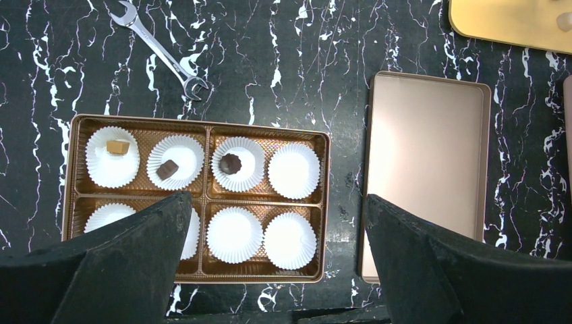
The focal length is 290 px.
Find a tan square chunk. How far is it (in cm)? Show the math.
Pixel: (118, 146)
Edges: (107, 146), (128, 149)
Span in pixels = √((128 − 107)² + (149 − 146)²) = 21 px
True span ≈ 2.6 cm
Distance from the camera = focal length × true span / span in pixels = 290 × 2.6 / 21 = 35.9 cm
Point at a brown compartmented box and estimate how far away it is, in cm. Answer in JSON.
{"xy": [322, 202], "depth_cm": 39.1}
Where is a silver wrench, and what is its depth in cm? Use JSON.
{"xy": [162, 51], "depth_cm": 40.9}
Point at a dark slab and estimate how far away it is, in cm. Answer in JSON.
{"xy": [167, 169], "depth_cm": 39.1}
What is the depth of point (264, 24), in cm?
43.2
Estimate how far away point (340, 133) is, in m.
0.45
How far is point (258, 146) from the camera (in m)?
0.40
